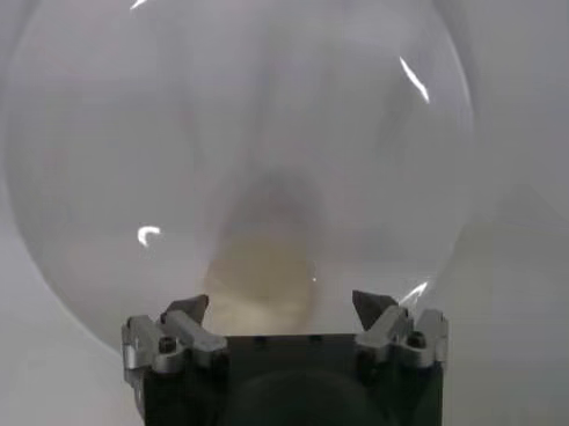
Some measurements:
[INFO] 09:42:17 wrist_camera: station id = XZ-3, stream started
How far off is the surface at <197, 239> from whoever took this picture in cm? Format: JSON -> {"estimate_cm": 27.5}
What is the Euclidean distance between the surface at <371, 234> and the point at pixel <259, 283> in cm? Format: JSON -> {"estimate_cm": 9.2}
What's the depth of the surface at <403, 68> in this frame in cm? Format: JSON -> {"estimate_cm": 27.2}
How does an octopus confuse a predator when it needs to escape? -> It can squirt out a cloud of dark ink to hide its getaway.
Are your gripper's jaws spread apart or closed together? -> Spread apart.
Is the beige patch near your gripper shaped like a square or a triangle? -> Neither, it's rounded.
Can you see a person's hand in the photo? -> No, there isn't one.
How far is the point at pixel <259, 283> from me, looking through this camera in cm? Format: JSON -> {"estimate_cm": 27.7}
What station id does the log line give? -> XZ-3
